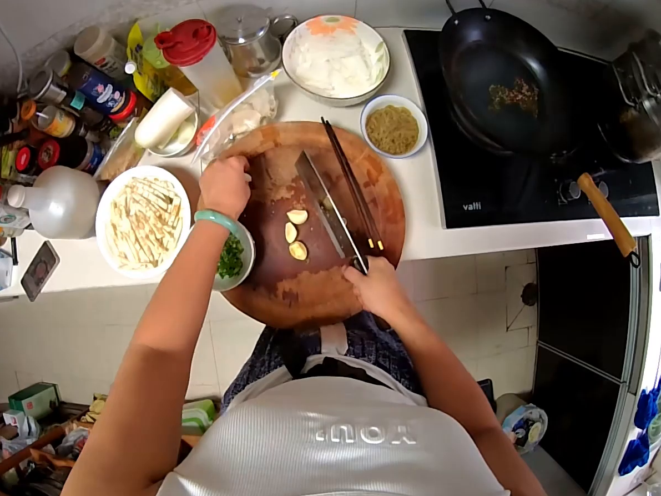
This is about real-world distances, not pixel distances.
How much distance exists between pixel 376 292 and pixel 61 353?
1962 mm

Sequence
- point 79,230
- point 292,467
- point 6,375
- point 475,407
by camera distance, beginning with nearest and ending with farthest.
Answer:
point 292,467
point 475,407
point 79,230
point 6,375

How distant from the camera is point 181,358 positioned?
35.0cm

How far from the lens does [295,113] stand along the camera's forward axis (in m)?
0.660

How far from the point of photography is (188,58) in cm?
43.8

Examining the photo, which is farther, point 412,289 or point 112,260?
point 412,289

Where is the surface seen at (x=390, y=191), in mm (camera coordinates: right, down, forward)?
(107, -99, 596)

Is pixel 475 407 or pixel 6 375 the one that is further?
pixel 6 375

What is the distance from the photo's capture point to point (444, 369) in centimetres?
40.6

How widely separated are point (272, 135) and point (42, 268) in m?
0.657

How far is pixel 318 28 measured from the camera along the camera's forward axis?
0.593 m

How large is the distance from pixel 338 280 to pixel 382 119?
30.7 cm

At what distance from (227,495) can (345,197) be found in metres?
0.496

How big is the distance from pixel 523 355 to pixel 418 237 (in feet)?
4.228

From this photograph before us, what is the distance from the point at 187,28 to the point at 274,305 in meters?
0.490

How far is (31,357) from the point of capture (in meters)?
1.423

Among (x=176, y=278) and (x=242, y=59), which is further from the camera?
(x=242, y=59)

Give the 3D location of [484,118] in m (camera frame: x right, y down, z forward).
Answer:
(0.304, -0.249, 0.581)

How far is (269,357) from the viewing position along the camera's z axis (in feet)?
1.569

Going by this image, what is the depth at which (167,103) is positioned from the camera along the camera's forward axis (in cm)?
54.1

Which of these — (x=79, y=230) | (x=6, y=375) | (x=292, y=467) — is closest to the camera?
(x=292, y=467)

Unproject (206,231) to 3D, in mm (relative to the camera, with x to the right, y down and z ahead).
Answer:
(-163, -23, 433)

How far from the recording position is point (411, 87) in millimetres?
662
